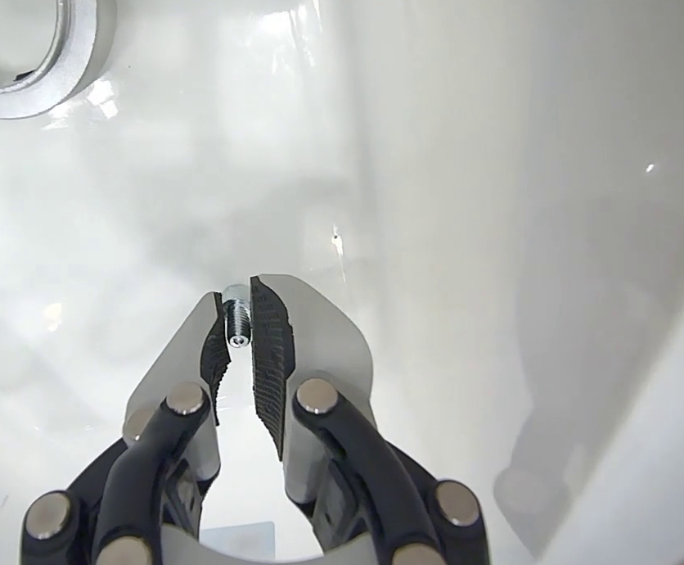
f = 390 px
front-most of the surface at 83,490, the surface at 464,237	the surface at 83,490
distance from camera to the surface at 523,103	4 inches
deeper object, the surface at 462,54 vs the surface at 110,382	the surface at 110,382
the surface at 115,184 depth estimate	4 inches
